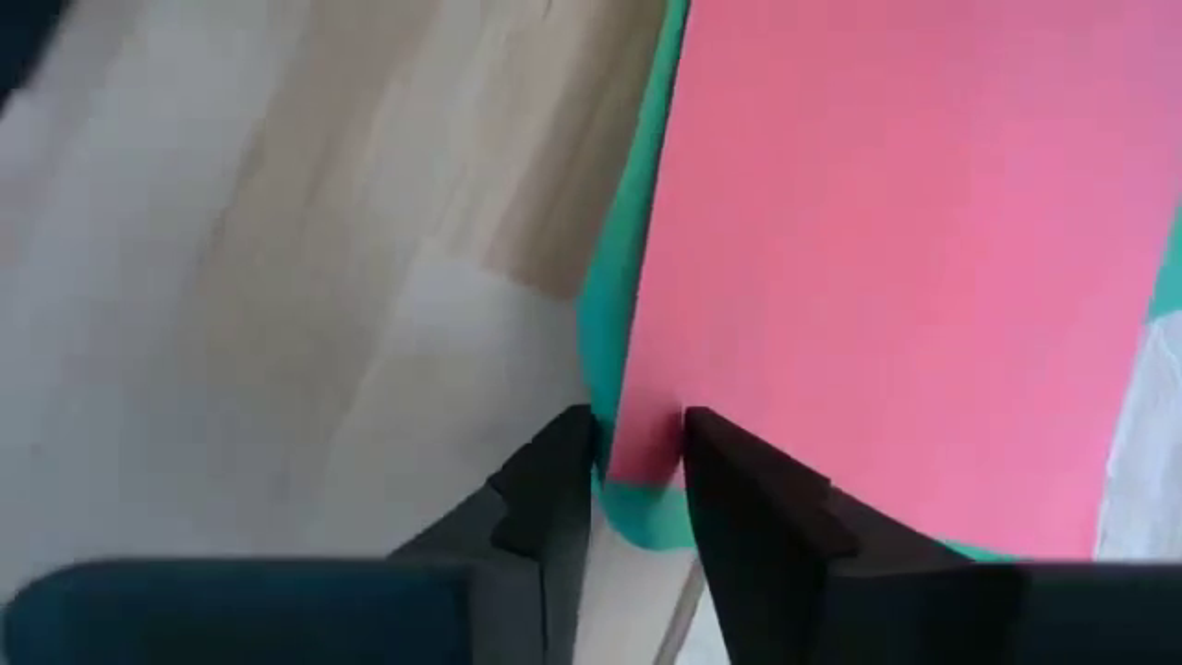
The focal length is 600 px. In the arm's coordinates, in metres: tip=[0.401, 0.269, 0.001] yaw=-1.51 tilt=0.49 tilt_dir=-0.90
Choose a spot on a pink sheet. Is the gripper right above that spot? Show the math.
Pink sheet: at (920, 176)
Spot straight below the gripper: (645, 434)
Gap right in the picture: about 0.078 m
Gap up in the picture: about 0.053 m
Picture right, in the arm's axes = (cos(yaw), sin(yaw)) = (cos(-1.51), sin(-1.51)) = (0.061, -0.998)
Picture up, in the arm's axes = (-sin(yaw), cos(yaw)) = (0.998, 0.061)
Move = gap right * picture right + gap up * picture up = 0.078 * (0.061, -0.998) + 0.053 * (0.998, 0.061) = (0.058, -0.075) m
New position = tip + move = (0.401, 0.269) + (0.058, -0.075) = (0.459, 0.194) m
Length of the move = sqrt(0.058^2 + (-0.075)^2) = 0.095 m
Lined up (within 0.02 m)? 0.095 >= 0.02, so no
